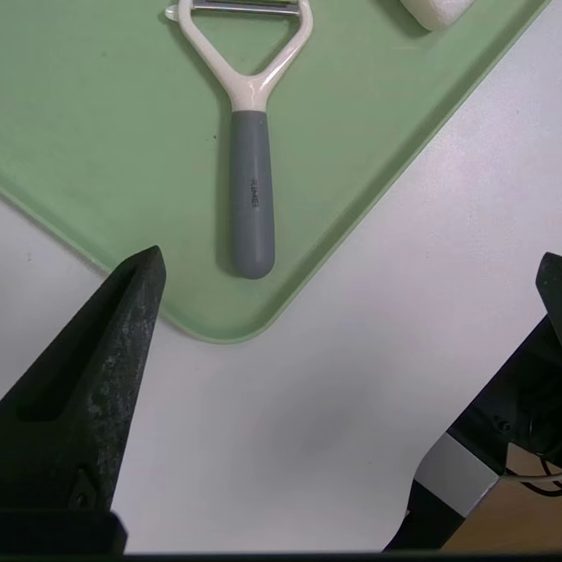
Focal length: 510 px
**Which vertical edge of the frame is the closest one to the tray located at (61, 90), left or right?**
left

**Of the two upright gridlines in a rule-of-thirds overlay, which one, right or left, is more distant from the tray located at (61, 90)?**
right

